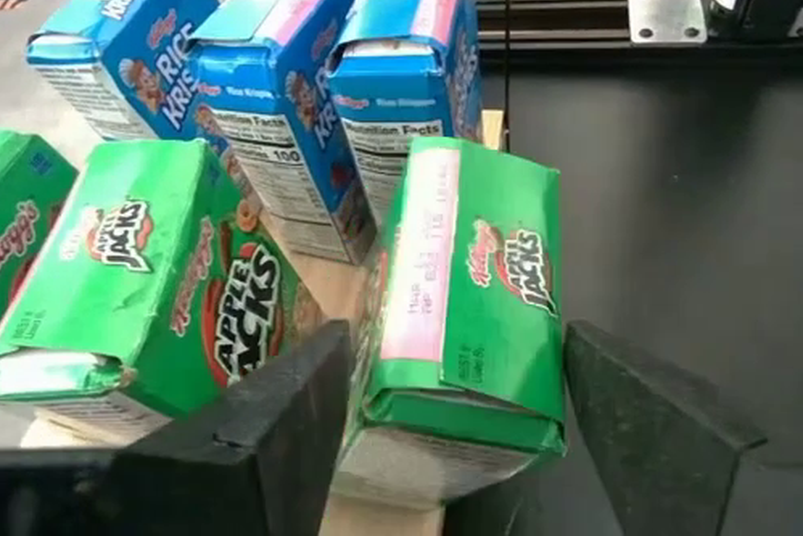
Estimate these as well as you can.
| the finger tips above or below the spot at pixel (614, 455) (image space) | above |
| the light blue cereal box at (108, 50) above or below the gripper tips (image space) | above |
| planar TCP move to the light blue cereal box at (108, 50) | left by 12 cm; up by 6 cm |
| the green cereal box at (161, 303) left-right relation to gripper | left |
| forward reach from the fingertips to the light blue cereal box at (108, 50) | 11 cm |
